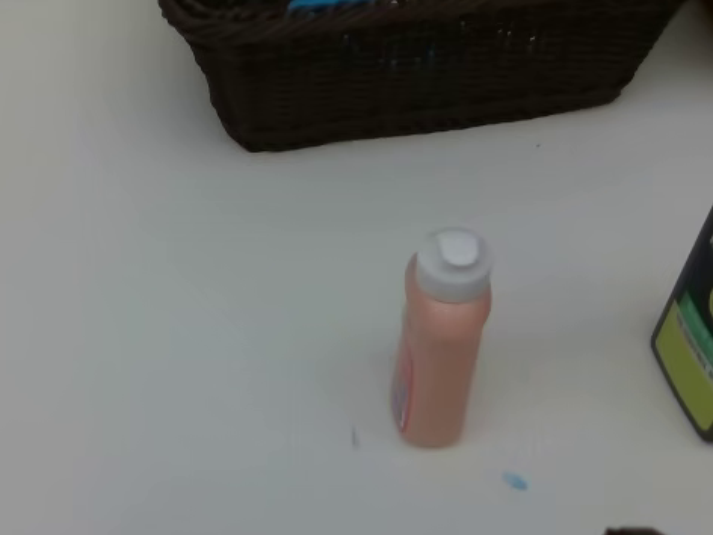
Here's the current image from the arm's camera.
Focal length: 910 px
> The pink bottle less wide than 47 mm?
yes
